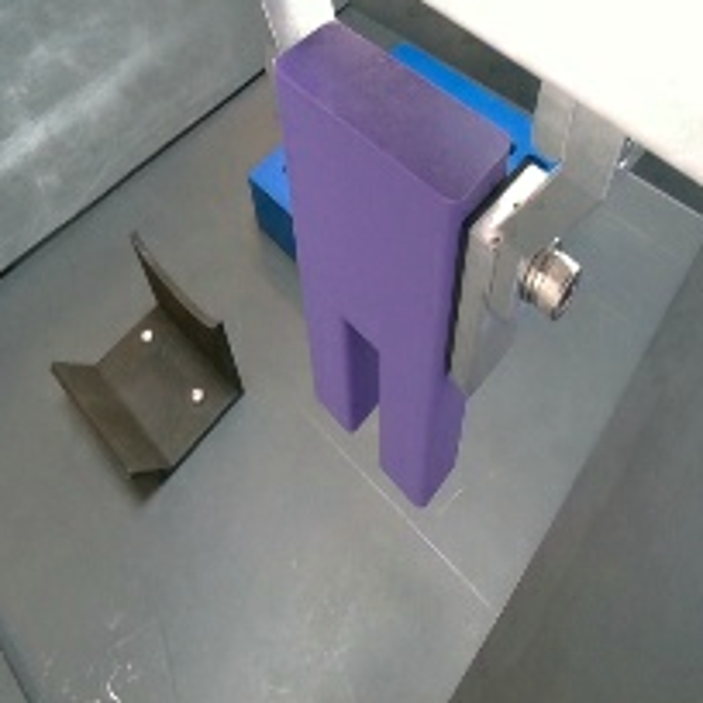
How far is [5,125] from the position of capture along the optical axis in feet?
1.844

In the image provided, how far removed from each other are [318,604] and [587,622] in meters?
0.181

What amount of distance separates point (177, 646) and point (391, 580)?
0.512 ft

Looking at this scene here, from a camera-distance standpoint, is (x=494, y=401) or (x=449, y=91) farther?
(x=449, y=91)

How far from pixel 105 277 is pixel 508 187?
524 millimetres

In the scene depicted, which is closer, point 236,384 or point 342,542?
point 342,542

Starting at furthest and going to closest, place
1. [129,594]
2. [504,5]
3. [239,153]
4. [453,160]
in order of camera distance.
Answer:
[239,153], [129,594], [453,160], [504,5]

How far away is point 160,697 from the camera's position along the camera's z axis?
36.4cm

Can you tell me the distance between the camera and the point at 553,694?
0.292 m

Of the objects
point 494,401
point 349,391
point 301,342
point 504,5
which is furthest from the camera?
point 301,342

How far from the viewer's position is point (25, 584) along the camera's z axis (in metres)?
0.408

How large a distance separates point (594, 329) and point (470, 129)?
41.7cm

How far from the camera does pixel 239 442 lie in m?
0.451

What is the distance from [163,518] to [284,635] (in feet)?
0.403

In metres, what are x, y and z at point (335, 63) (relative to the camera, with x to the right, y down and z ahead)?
(-0.003, -0.049, 0.123)

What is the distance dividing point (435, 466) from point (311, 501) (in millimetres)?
267

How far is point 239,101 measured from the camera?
67.0 centimetres

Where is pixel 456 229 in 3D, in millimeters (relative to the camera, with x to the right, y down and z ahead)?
(21, -18, 105)

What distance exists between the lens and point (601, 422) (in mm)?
436

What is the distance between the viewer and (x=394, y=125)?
0.112 m

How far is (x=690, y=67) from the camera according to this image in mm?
61

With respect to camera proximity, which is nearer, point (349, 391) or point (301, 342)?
point (349, 391)

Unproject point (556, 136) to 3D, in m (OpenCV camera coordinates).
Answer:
(0.036, -0.028, 0.093)
